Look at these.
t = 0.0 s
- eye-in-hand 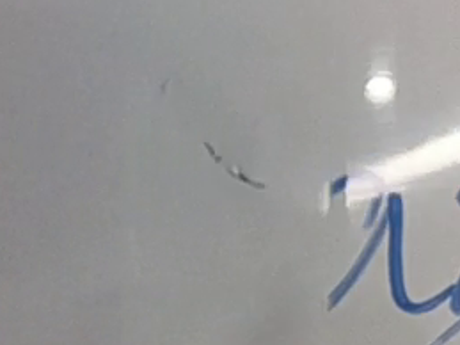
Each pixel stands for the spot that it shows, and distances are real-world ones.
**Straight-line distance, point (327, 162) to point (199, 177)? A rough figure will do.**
22 millimeters

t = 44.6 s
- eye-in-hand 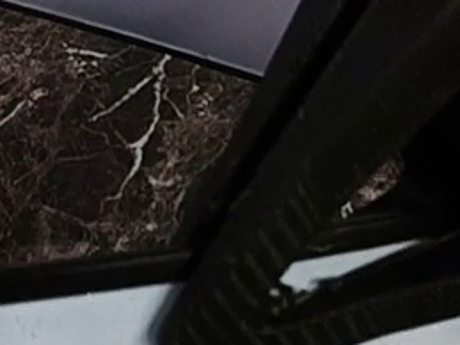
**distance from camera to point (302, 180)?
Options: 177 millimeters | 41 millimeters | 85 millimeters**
85 millimeters

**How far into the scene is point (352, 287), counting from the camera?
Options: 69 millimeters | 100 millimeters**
100 millimeters

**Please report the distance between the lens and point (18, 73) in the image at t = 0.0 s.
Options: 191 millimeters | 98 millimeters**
98 millimeters

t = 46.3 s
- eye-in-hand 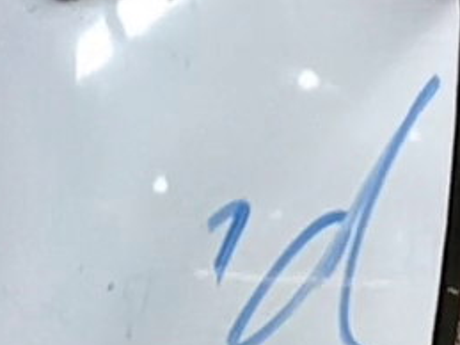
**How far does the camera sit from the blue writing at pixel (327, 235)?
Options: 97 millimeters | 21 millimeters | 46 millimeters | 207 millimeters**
97 millimeters

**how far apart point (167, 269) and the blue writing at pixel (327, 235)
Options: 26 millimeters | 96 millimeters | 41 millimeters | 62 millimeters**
26 millimeters

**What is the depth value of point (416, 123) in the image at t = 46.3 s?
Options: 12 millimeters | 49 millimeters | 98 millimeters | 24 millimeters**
98 millimeters

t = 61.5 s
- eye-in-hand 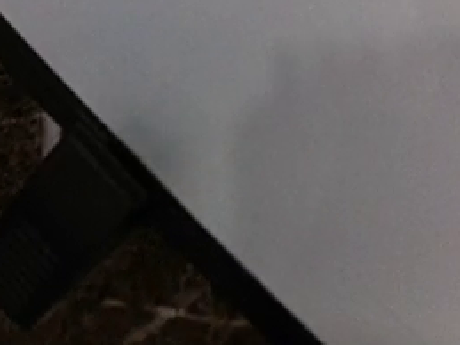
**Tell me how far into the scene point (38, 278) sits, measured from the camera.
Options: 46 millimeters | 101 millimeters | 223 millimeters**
101 millimeters

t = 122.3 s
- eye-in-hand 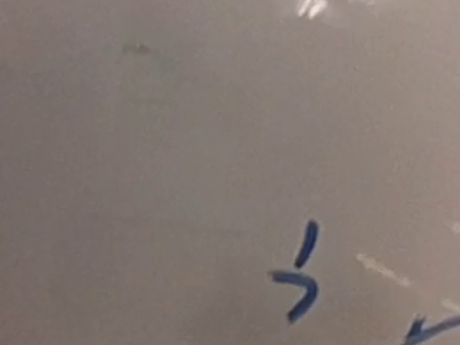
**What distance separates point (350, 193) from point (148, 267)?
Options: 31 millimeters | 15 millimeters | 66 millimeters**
31 millimeters

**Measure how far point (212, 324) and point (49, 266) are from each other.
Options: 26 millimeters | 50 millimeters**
26 millimeters

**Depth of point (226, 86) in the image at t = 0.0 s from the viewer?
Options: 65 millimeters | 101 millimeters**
101 millimeters

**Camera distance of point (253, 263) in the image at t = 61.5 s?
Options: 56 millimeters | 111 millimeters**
111 millimeters

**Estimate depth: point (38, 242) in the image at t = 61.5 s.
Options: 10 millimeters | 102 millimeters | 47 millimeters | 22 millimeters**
102 millimeters

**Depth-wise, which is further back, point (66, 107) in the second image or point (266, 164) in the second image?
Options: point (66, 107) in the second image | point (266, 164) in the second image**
point (66, 107) in the second image

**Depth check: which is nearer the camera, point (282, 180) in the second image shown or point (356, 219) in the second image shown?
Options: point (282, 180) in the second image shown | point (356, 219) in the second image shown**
point (282, 180) in the second image shown

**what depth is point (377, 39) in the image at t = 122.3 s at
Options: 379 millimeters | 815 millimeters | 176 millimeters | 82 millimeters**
82 millimeters

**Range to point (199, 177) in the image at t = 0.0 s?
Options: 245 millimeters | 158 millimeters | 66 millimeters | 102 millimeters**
102 millimeters

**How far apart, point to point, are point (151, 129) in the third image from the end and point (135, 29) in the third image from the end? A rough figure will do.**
14 millimeters

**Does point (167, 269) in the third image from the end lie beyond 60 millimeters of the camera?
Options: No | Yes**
Yes

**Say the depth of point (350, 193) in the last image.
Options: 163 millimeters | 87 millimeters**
87 millimeters

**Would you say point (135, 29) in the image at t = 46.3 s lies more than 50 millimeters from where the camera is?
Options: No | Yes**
Yes

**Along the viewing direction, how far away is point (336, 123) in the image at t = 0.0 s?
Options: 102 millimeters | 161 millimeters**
102 millimeters

